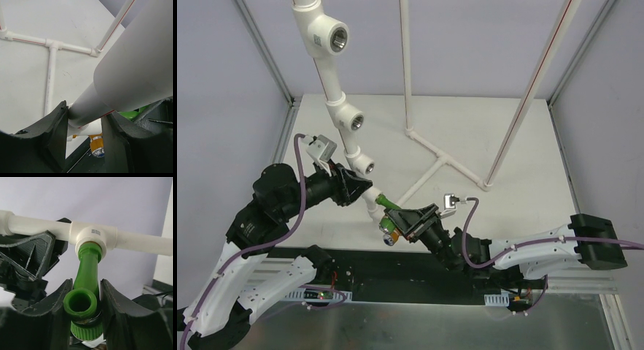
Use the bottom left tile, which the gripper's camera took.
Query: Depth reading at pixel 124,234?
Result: approx. 19.4 cm
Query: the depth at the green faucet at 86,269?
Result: approx. 12.8 cm
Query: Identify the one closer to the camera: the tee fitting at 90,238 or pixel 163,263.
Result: the tee fitting at 90,238
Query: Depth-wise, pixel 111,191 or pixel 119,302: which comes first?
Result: pixel 119,302
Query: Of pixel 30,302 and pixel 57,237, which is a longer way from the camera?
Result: pixel 30,302
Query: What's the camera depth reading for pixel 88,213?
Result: approx. 66.0 cm
